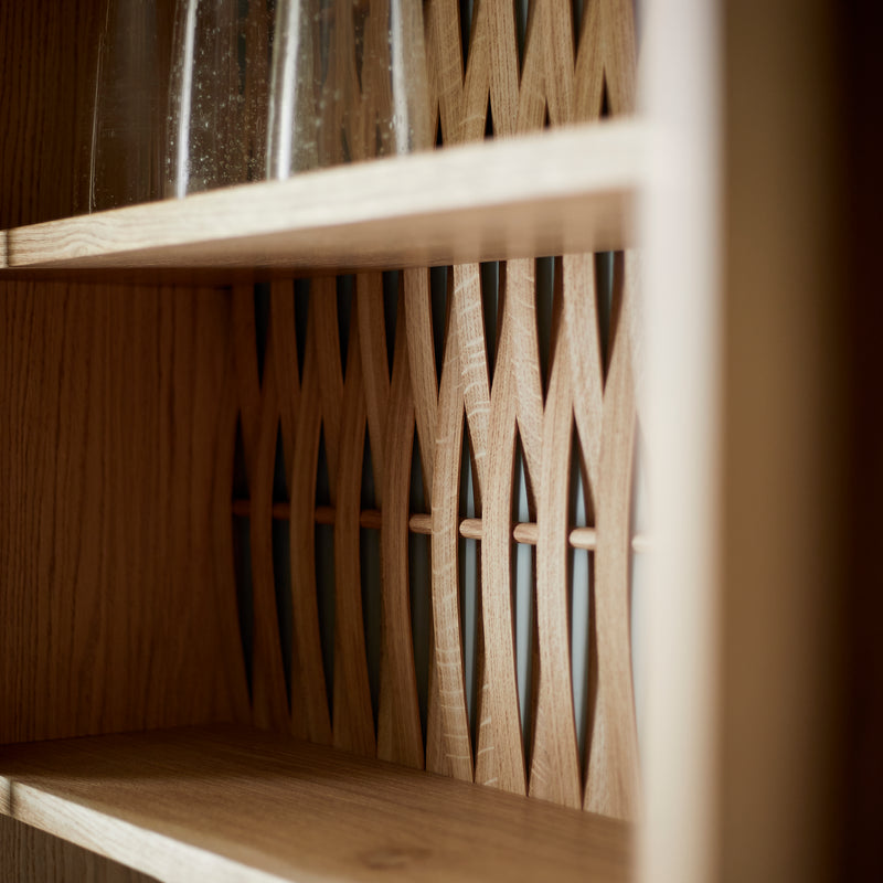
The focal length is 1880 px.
The light-colored wood strip @ x=612, y=586 lies at roughly 40.3 inches from the camera.
The camera sees the horizontal wooden dowel at a depth of 44.0 inches.
Of the point at x=738, y=465 and the point at x=87, y=463, the one sitting further away is the point at x=87, y=463.
